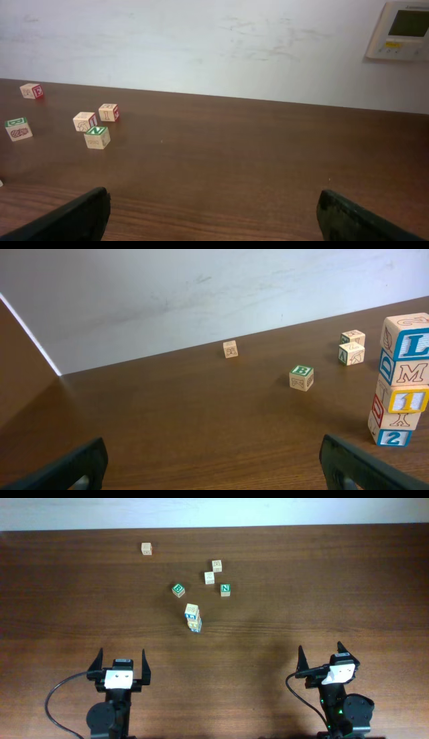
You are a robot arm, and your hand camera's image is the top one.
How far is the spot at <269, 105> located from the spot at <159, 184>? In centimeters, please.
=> ~37.8 cm
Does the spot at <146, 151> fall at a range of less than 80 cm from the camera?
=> Yes.
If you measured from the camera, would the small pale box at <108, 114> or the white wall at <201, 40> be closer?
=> It's the small pale box.
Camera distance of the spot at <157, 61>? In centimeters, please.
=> Close to 59.7 cm.
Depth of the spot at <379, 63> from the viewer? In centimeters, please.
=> The spot at <379, 63> sits about 55.0 cm away.
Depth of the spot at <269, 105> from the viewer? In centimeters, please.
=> It's roughly 59.0 cm from the lens.
